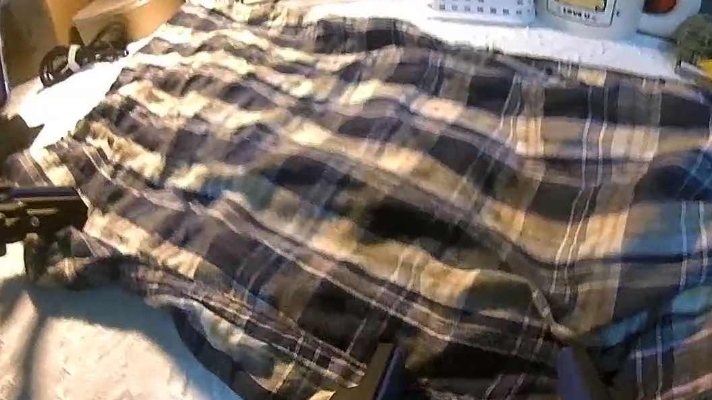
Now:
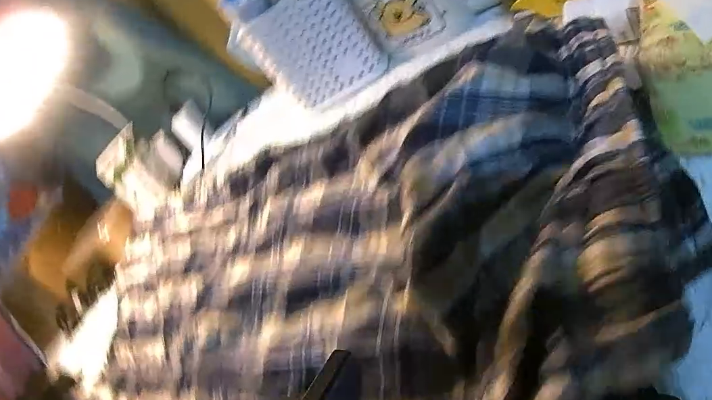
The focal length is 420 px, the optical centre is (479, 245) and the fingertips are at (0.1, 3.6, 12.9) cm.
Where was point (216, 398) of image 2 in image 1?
[237, 289]
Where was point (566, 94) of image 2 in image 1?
out of view
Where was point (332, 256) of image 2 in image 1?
[457, 199]
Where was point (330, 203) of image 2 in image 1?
[464, 138]
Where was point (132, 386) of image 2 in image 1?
[99, 185]
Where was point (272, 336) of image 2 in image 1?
[340, 247]
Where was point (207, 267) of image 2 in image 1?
[259, 110]
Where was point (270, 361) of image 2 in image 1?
[334, 273]
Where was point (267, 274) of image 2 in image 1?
[352, 168]
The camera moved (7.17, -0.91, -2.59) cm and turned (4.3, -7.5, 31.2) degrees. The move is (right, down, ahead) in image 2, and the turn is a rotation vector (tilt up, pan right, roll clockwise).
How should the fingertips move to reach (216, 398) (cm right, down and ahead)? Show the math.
In image 1: (237, 289)
Lens distortion: too large to triangulate
Depth by eye ~ 15.8 cm
Right of the camera ~ -12.3 cm
Down from the camera ~ 7.1 cm
From the fingertips = (right, down, depth) - fingertips = (-12.3, 7.1, 15.8) - (0.1, 3.6, 12.9) = (-12.4, 3.5, 2.9) cm
If I closed now, would that point be between the fingertips? no
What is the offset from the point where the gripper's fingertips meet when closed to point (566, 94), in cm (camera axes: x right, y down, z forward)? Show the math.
In image 1: out of view, so can't triangulate
Depth by eye ~ 13.9 cm
Right of the camera ~ 3.1 cm
Down from the camera ~ -5.3 cm
From the fingertips = (right, down, depth) - fingertips = (3.1, -5.3, 13.9) - (0.1, 3.6, 12.9) = (3.0, -8.9, 1.0) cm
If I closed now, would that point be between the fingertips? no
